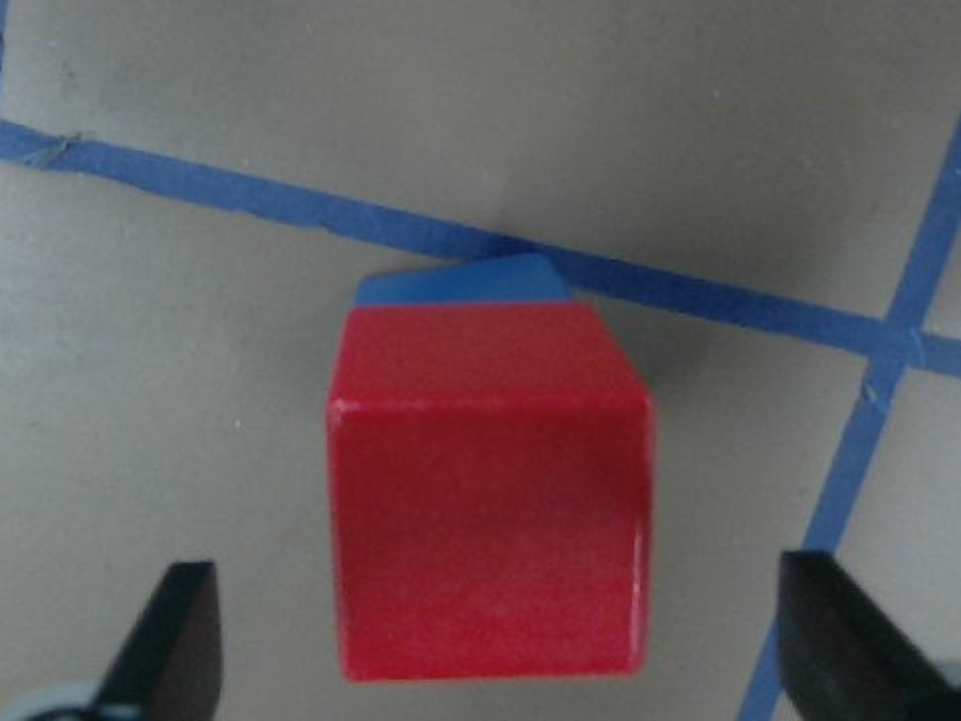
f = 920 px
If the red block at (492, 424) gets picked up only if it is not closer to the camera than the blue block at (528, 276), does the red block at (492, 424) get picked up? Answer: No.
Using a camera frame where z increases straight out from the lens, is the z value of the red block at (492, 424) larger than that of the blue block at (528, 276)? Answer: No.
